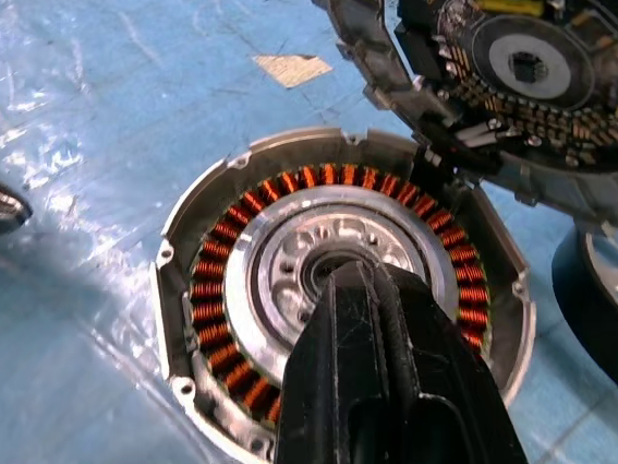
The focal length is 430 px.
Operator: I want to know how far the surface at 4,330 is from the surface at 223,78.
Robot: 128 millimeters.
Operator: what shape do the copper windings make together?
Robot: they're laid out in a ring.
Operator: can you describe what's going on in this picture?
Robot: an opened-up motor with a ring of copper coils sits on a blue surface, with a black gripper reaching in over its middle. another metal part with a circuit board inside is at the top right, and a dark round part is partly in view at the right edge.
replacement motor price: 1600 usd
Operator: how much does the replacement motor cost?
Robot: 1600 usd
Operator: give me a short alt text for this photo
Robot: a black gripper over an open motor with copper windings on a blue surface.
